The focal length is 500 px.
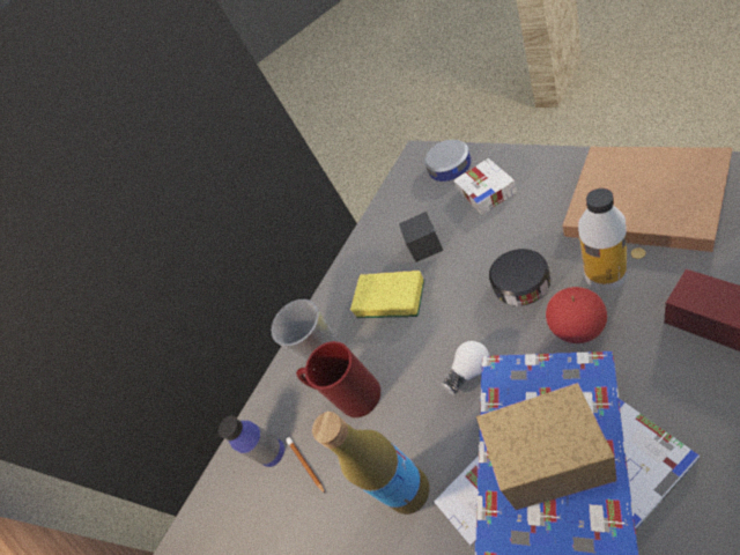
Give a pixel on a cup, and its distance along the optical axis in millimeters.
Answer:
(298, 326), 790 millimeters

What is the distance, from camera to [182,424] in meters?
1.136

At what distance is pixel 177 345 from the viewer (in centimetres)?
108.6

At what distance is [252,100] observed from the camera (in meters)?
1.124

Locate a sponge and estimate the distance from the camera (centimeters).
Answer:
(389, 295), 80.4 centimeters

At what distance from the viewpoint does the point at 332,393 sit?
26.15 inches

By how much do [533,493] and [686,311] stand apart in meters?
0.298

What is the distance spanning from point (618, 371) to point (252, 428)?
0.487 meters

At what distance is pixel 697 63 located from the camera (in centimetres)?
210.0

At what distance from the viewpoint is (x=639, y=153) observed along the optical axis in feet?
2.527

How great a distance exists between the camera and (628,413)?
577 millimetres

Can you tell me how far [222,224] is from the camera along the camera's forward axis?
1122 mm

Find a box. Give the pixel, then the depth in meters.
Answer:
(547, 448), 0.451 meters

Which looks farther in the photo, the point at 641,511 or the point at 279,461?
the point at 279,461

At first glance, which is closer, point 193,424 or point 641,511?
point 641,511

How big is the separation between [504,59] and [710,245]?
7.589ft

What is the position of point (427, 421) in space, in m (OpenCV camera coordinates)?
(0.079, 0.198, 0.684)

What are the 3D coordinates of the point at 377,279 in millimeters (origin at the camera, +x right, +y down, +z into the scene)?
(13, 3, 834)

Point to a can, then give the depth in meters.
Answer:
(519, 276), 0.718 meters

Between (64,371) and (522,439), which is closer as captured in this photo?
(522,439)

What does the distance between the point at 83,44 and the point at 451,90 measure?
7.088 ft
